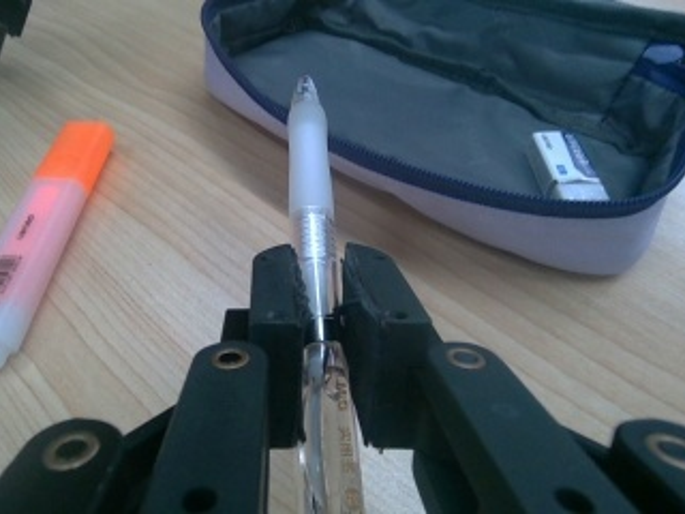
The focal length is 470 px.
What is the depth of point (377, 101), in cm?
23.6
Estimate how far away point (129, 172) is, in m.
0.222
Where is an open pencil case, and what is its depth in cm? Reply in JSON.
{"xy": [469, 97], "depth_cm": 23.5}
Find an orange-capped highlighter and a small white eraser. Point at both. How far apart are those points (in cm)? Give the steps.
Orange-capped highlighter: at (31, 251), depth ~ 17.4 cm
Small white eraser: at (572, 163), depth ~ 18.8 cm
Gap across the image ~ 21.5 cm
Depth gap = 18.8 - 17.4 = 1.4 cm
Total distance = sqrt(gap across the image**2 + depth gap**2) = sqrt(21.5**2 + 1.4**2) = 21.5 cm
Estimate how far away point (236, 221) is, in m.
0.200
